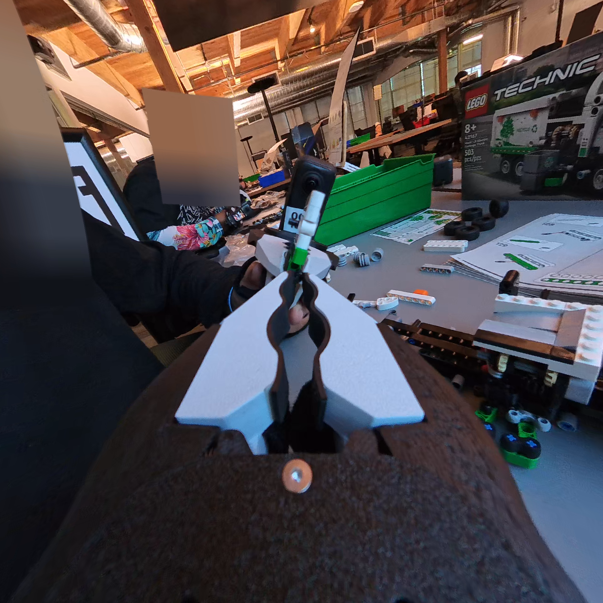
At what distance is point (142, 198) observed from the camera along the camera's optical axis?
872 mm

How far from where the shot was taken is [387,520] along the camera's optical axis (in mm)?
44

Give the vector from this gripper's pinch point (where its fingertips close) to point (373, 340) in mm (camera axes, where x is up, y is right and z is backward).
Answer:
(-29, 26, 65)

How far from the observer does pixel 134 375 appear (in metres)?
0.28

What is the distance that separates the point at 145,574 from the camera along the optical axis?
0.126ft

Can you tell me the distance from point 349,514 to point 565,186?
545mm

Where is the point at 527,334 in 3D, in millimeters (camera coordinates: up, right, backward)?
(-18, 122, -137)

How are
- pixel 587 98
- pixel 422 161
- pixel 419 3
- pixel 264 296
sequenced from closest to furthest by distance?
pixel 264 296 → pixel 587 98 → pixel 422 161 → pixel 419 3

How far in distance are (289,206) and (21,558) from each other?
1.094ft

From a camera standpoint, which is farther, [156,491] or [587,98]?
[587,98]

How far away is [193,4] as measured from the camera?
2.83 meters

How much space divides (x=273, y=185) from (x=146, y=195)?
81.05 inches

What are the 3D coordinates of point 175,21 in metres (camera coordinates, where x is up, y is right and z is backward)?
(3.137, -1.413, -2.835)

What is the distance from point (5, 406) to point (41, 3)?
15.068ft

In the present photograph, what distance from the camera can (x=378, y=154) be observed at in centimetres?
394.3

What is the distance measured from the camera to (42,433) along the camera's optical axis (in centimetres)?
18.7

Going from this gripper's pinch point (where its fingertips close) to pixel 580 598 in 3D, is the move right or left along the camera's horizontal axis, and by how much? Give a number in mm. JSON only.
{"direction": "right", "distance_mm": 44}

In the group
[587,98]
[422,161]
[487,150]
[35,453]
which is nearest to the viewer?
[35,453]

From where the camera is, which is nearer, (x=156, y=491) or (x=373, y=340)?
(x=156, y=491)

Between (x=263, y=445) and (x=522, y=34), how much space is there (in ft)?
25.95

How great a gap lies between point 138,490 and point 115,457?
0.01 m

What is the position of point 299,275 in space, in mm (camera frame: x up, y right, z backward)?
(16, -1, -153)

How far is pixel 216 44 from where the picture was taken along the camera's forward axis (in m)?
4.88

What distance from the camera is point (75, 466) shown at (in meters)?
0.19

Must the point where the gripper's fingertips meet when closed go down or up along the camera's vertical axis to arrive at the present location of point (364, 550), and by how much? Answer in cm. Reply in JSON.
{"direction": "down", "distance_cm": 5.5}

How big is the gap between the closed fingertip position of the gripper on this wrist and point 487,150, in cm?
50.3
